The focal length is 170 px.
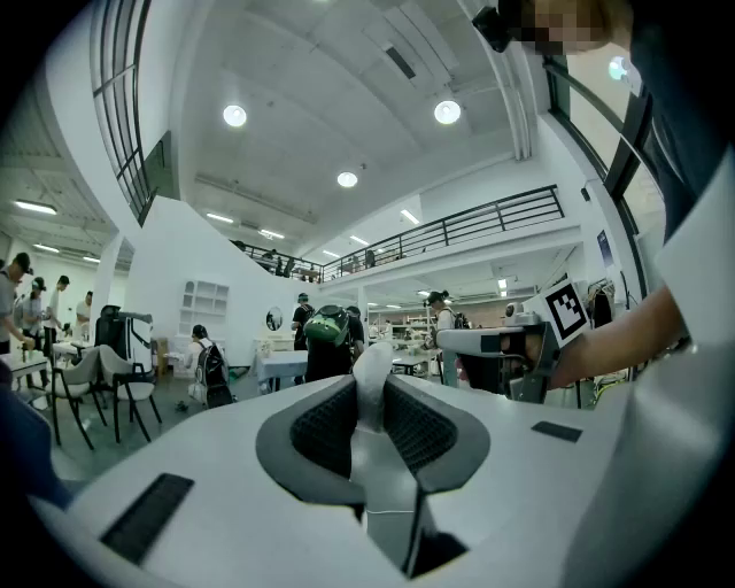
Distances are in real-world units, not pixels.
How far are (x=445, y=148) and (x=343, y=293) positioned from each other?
8.320 metres

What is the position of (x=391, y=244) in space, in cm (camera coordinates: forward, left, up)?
(744.9, -98.4, 205.4)

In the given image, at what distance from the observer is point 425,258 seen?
566.0cm

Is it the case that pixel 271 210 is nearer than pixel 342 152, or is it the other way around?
pixel 342 152

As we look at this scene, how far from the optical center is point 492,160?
4589mm

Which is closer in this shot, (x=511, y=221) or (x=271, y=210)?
(x=511, y=221)

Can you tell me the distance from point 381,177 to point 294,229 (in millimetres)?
6944

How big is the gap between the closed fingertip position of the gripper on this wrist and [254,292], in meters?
6.690

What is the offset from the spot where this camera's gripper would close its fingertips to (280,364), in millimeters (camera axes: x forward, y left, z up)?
(2109, 1259, -1004)

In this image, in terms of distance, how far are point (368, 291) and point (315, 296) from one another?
10.289 ft

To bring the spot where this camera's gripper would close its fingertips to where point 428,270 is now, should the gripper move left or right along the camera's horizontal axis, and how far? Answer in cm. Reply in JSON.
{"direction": "right", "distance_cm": 203.7}

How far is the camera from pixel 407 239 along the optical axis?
22.642ft

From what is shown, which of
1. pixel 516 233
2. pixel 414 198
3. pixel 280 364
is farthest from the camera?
pixel 414 198

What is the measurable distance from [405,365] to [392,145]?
781.4 centimetres

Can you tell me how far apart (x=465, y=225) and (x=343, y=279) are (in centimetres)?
586.0

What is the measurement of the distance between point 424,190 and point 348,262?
545.6cm

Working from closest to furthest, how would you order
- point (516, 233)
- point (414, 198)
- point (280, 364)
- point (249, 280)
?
point (280, 364) < point (516, 233) < point (249, 280) < point (414, 198)

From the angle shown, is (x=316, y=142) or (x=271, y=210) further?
(x=271, y=210)

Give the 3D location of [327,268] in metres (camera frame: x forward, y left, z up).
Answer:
(10.673, 2.549, 1.417)

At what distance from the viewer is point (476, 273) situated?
587.4cm

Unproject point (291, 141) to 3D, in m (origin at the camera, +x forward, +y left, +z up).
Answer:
(5.242, 3.036, 5.852)

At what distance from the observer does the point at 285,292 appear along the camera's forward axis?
6.854m

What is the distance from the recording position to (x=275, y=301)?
6205 mm

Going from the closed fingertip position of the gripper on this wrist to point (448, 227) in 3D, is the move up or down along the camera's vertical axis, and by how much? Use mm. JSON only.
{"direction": "up", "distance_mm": 2325}

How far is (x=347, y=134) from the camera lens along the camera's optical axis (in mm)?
5323

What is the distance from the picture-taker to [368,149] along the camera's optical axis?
6.026 metres

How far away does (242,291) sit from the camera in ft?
16.726
